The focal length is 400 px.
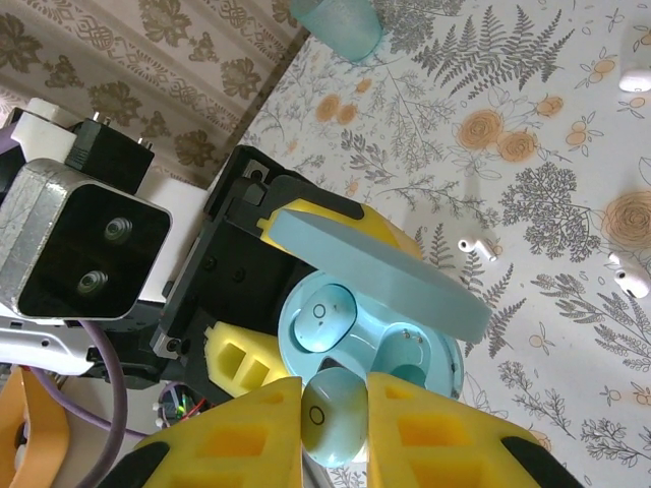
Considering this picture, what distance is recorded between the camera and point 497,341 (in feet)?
0.95

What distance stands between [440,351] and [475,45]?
37.8cm

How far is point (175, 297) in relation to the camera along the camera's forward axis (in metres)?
0.15

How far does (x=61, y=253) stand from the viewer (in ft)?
0.34

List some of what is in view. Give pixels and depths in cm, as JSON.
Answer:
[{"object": "case", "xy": [432, 341], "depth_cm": 10.7}]

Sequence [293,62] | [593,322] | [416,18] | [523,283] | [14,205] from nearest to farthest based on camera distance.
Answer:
1. [14,205]
2. [593,322]
3. [523,283]
4. [416,18]
5. [293,62]

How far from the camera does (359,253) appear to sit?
3.46 inches

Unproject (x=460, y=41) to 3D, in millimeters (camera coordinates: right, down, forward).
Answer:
(135, -207, 402)

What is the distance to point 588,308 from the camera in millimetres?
260

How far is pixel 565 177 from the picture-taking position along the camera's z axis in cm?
29.6

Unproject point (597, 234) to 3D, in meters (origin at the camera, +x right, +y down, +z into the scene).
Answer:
(0.185, -0.006, 0.270)

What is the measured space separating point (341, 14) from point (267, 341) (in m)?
0.41

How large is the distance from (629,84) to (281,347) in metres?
0.31

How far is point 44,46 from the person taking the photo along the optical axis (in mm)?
510

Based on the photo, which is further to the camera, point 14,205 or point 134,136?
point 134,136

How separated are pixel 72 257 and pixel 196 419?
66 millimetres

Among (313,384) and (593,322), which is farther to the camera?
(593,322)

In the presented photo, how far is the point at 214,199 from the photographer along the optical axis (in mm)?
155
